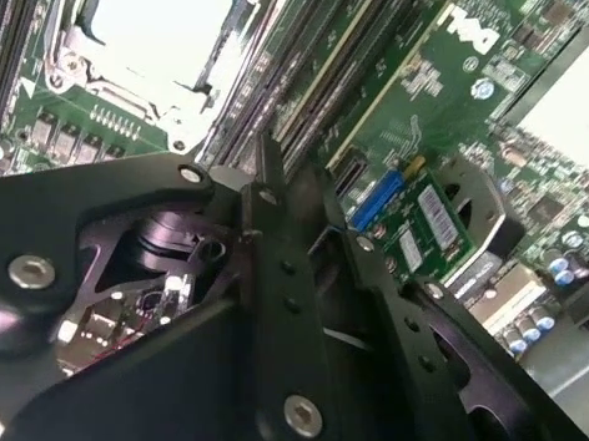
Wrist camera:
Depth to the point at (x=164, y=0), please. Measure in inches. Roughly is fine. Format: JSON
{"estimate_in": 7}
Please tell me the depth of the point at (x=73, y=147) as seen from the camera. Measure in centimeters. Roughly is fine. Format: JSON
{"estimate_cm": 21}
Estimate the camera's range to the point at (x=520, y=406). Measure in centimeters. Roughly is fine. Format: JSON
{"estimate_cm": 10}
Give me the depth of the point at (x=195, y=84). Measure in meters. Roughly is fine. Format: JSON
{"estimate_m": 0.19}
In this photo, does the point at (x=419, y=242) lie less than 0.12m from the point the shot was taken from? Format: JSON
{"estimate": false}
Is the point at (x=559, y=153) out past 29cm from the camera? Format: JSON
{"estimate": false}
